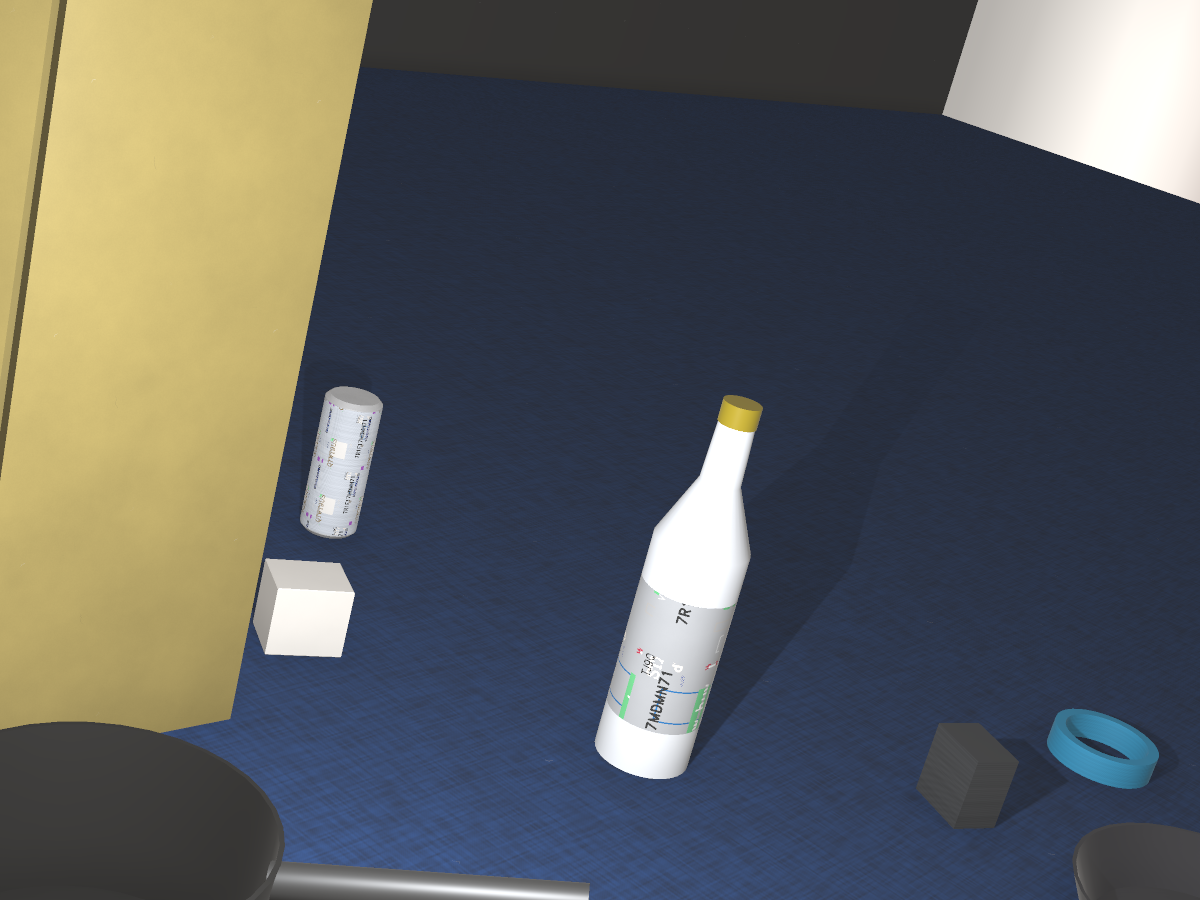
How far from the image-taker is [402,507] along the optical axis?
5.610 ft

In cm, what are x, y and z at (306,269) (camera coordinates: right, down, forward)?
(-19.4, -12.0, 114.7)

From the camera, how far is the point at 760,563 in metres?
1.80

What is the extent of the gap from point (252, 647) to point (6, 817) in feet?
1.25

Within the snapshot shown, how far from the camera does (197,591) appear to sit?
47.21 inches

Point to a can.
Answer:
[341,462]

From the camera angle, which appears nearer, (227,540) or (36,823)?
(36,823)

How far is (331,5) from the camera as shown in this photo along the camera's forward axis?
1.08 m

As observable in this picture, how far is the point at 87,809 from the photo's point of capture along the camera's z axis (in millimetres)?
1028

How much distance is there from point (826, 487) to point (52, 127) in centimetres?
126.2

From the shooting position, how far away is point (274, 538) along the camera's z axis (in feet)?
5.16

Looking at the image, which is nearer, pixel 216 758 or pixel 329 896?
pixel 329 896

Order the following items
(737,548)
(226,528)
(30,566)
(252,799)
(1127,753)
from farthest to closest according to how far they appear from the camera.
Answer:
1. (1127,753)
2. (737,548)
3. (226,528)
4. (30,566)
5. (252,799)

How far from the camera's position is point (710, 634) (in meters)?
1.30

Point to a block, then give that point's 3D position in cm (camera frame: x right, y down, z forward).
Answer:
(967,775), at (29.1, 25.8, 137.3)

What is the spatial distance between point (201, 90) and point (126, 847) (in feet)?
1.50

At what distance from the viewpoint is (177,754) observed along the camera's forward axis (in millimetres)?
1017

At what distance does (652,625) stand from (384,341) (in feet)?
3.19

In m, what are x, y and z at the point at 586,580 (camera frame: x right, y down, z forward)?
(-0.013, 0.125, 1.656)
